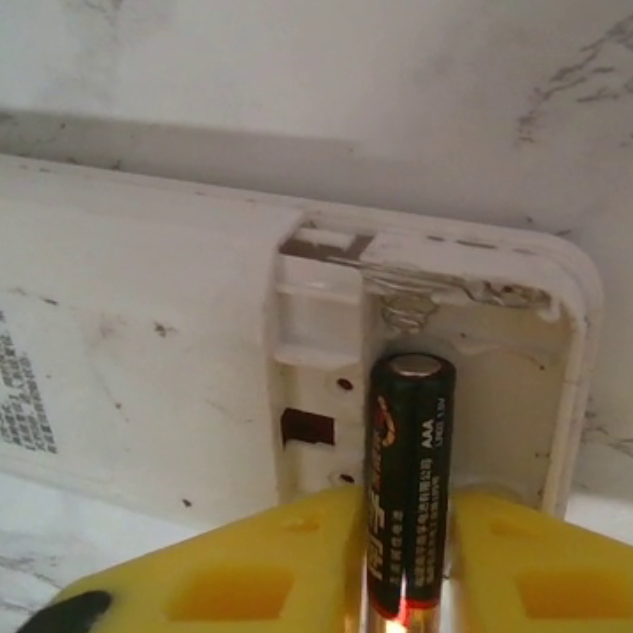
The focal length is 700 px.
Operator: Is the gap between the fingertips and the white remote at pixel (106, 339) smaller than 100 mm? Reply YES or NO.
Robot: YES
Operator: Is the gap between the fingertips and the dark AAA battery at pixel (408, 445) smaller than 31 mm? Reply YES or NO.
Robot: YES
